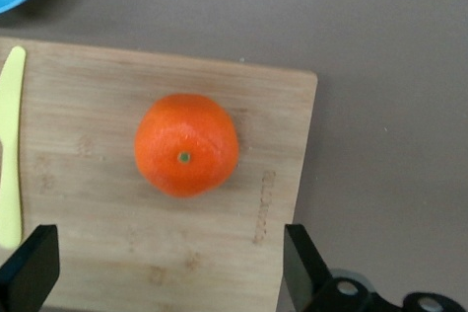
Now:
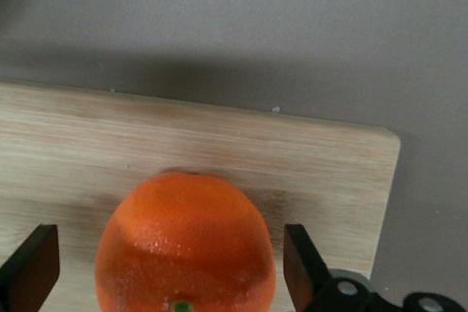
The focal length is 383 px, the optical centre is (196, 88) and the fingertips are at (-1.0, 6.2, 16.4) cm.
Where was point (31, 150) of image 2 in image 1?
[89, 85]
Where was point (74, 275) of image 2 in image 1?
[115, 167]
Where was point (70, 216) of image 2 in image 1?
[113, 128]
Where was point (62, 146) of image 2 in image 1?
[109, 82]
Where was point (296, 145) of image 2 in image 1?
[253, 80]
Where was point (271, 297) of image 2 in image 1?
[235, 159]
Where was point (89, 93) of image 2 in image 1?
[125, 50]
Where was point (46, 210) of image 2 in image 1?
[98, 124]
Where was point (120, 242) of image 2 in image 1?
[149, 127]
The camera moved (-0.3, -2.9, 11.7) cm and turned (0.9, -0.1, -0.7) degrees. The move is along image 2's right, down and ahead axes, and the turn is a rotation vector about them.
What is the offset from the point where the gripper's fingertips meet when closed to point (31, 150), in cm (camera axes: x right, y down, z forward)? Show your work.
Match in image 1: (89, 85)
Lens distortion: small
With the camera's turn undone = (89, 85) rotated by (-0.9, 0.1, 0.7) degrees = (90, 90)
Shift in y = 90 − 150 = -60 px
Pixels from centre = 90 − 88 = 2 px
Depth = (focal length × move down − pixels from centre × move ahead) / shift = (383 × (-2.9) − 2 × 11.7) / (-60) = (-1110.7 − 23.4) / (-60) = -1134.1 / (-60) = 18.9 cm
Right of the camera = (x − centre x) × depth / focal length = (31 − 196) × 18.9 / 383 = -8.1 cm
Down from the camera = (y − centre y) × depth / focal length = (150 − 88) × 18.9 / 383 = 3.1 cm
From the fingertips = (right, down, depth) − fingertips = (-8.1, 3.1, 18.9) − (-1.0, 6.2, 16.4) = (-7.1, -3.1, 2.5) cm
Between the fingers? no
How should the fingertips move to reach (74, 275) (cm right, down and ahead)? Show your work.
Match in image 1: (115, 167)
Lens distortion: small
With the camera's turn undone = (115, 167) rotated by (-0.9, 0.1, 0.7) degrees = (114, 172)
Shift in y = 172 − 275 = -103 px
Pixels from centre = 172 − 88 = 84 px
Depth = (focal length × move down − pixels from centre × move ahead) / shift = (383 × (-2.9) − 84 × 11.7) / (-103) = (-1110.7 − 982.8) / (-103) = -2093.5 / (-103) = 20.3 cm
Right of the camera = (x − centre x) × depth / focal length = (74 − 196) × 20.3 / 383 = -6.5 cm
Down from the camera = (y − centre y) × depth / focal length = (275 − 88) × 20.3 / 383 = 9.9 cm
From the fingertips = (right, down, depth) − fingertips = (-6.5, 9.9, 20.3) − (-1.0, 6.2, 16.4) = (-5.5, 3.7, 3.9) cm
Between the fingers? no
